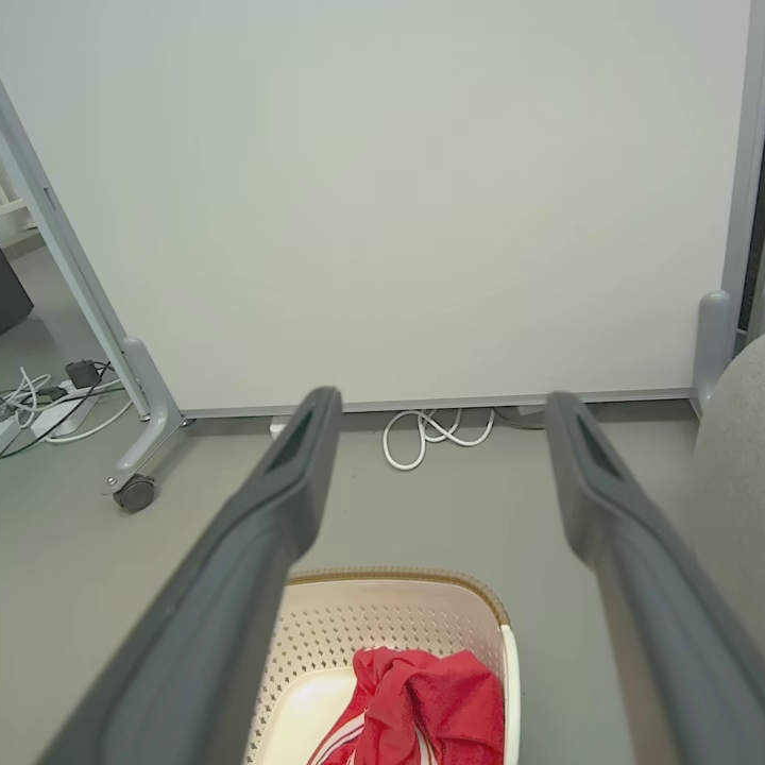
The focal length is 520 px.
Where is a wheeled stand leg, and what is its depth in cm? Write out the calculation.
Location: (128, 487)
Endpoints: (137, 511), (156, 366)
Size in the image = sqrt((156 - 137)^2 + (511 - 366)^2) = 146 px
Physical size: about 25.6 cm
Distance from the camera = focal length * physical size / size in the image = 520 * 25.6 / 146 = 91.2 cm
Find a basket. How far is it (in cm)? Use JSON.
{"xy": [354, 609], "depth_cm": 53.3}
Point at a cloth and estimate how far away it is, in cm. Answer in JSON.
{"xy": [421, 718], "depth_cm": 41.9}
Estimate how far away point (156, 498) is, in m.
0.895
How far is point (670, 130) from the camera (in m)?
0.605
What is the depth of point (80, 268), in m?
0.837
